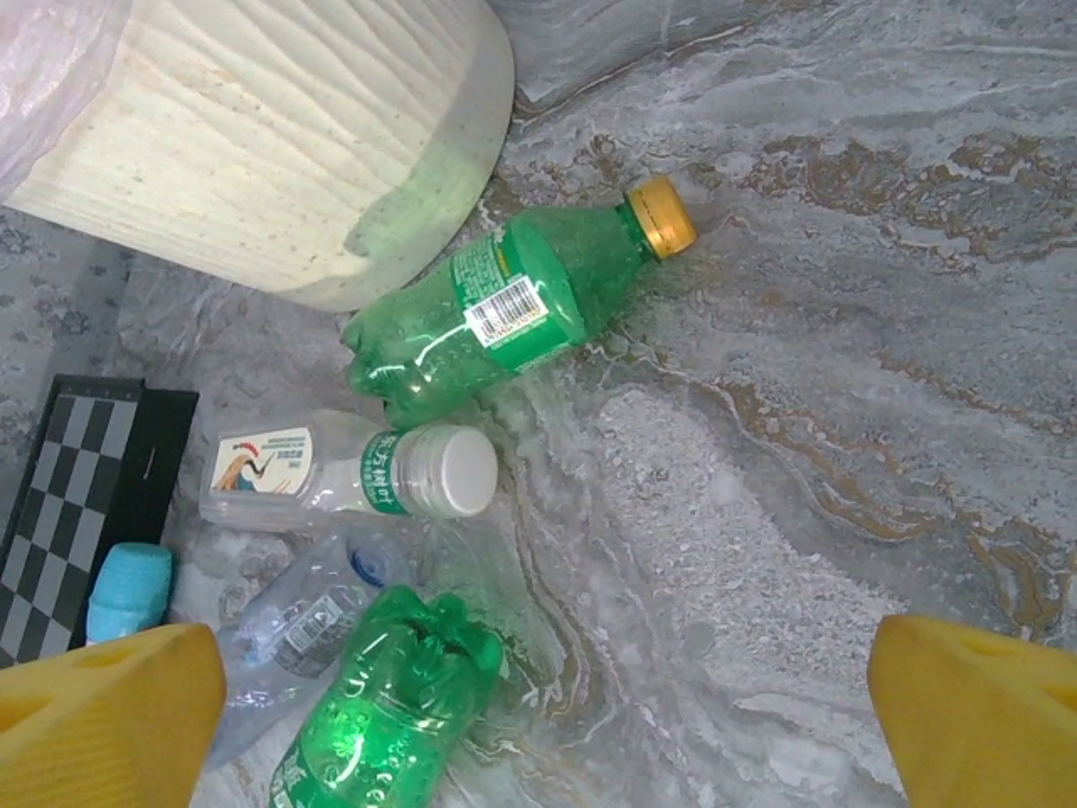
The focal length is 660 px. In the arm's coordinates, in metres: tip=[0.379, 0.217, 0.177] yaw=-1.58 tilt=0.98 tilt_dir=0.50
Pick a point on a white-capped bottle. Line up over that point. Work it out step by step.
White-capped bottle: pixel (278, 472)
Going straight down, the gripper lands at: (829, 650)
Offset right in the picture: about -0.218 m
Offset up in the picture: about 0.083 m
Picture right, in the arm's axes = (cos(yaw), sin(yaw)) = (cos(-1.58), sin(-1.58)) = (-0.009, -1.000)
Picture up, in the arm's axes = (-sin(yaw), cos(yaw)) = (1.000, -0.009)
Move = offset right * picture right + offset up * picture up = -0.218 * (-0.009, -1.000) + 0.083 * (1.000, -0.009) = (0.085, 0.217) m
Target = tip + move = (0.379, 0.217) + (0.085, 0.217) = (0.464, 0.434) m
Length of the move = sqrt(0.085^2 + 0.217^2) = 0.233 m
Lined up before the move (within 0.02 m)? 0.233 >= 0.02, so no
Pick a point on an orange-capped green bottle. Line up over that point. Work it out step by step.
Orange-capped green bottle: pixel (532, 290)
Going straight down, the gripper lands at: (829, 650)
Offset right in the picture: about -0.074 m
Offset up in the picture: about 0.133 m
Picture right, in the arm's axes = (cos(yaw), sin(yaw)) = (cos(-1.58), sin(-1.58)) = (-0.009, -1.000)
Picture up, in the arm's axes = (-sin(yaw), cos(yaw)) = (1.000, -0.009)
Move = offset right * picture right + offset up * picture up = -0.074 * (-0.009, -1.000) + 0.133 * (1.000, -0.009) = (0.134, 0.073) m
Target = tip + move = (0.379, 0.217) + (0.134, 0.073) = (0.513, 0.290) m
Length of the move = sqrt(0.134^2 + 0.073^2) = 0.153 m
Lined up before the move (within 0.02 m)? 0.153 >= 0.02, so no
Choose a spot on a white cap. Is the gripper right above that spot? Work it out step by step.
White cap: pixel (455, 458)
Going straight down, the gripper lands at: (829, 650)
Offset right in the picture: about -0.127 m
Offset up in the picture: about 0.079 m
Picture right, in the arm's axes = (cos(yaw), sin(yaw)) = (cos(-1.58), sin(-1.58)) = (-0.009, -1.000)
Picture up, in the arm's axes = (-sin(yaw), cos(yaw)) = (1.000, -0.009)
Move = offset right * picture right + offset up * picture up = -0.127 * (-0.009, -1.000) + 0.079 * (1.000, -0.009) = (0.080, 0.126) m
Target = tip + move = (0.379, 0.217) + (0.080, 0.126) = (0.459, 0.343) m
Length of the move = sqrt(0.080^2 + 0.126^2) = 0.149 m
Lined up (within 0.02 m)? 0.149 >= 0.02, so no
